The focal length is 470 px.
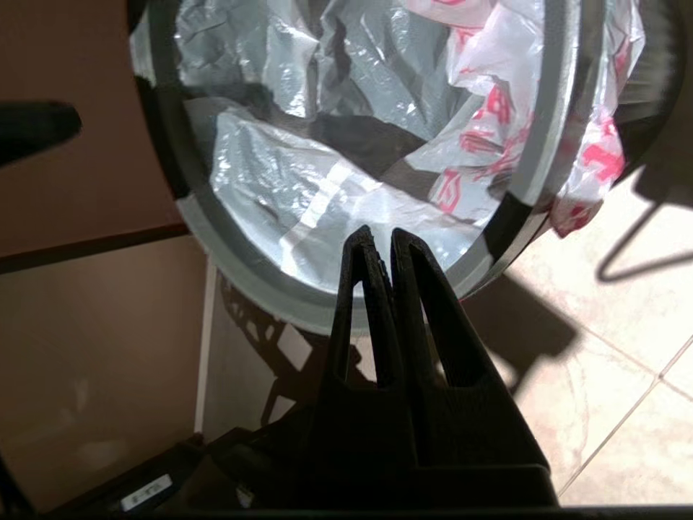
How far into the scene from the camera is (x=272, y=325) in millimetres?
834

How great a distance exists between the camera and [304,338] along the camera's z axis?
772 mm

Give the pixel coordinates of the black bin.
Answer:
(655, 87)

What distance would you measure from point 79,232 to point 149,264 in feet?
0.68

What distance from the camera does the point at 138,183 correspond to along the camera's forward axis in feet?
2.21

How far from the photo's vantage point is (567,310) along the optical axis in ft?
1.43

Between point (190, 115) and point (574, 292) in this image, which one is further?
point (574, 292)

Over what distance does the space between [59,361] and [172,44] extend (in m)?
0.79

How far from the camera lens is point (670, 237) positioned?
0.36 m

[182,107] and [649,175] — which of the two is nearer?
[182,107]

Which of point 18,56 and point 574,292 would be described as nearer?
point 574,292

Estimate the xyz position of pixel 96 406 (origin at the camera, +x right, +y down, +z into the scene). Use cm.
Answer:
(-51.5, 30.1, 96.3)

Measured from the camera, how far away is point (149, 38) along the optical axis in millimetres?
251

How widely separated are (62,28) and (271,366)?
0.60 meters

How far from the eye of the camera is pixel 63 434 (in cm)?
94.7

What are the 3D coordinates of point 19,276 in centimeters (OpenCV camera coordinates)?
(-49.6, 2.5, 71.2)

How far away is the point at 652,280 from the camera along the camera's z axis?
14.93 inches

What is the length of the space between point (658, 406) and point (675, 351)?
0.179 feet
